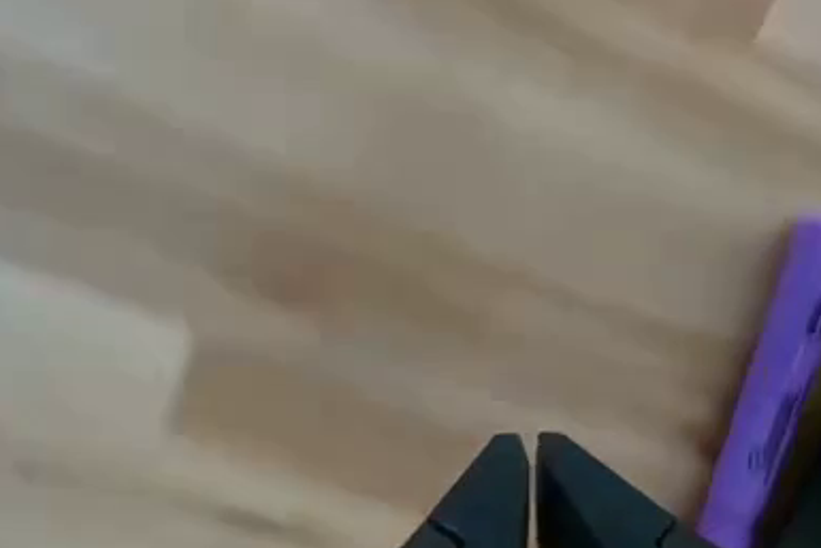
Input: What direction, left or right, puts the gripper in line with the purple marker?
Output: right
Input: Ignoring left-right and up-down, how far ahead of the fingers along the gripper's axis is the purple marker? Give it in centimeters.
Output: 9.1 centimetres
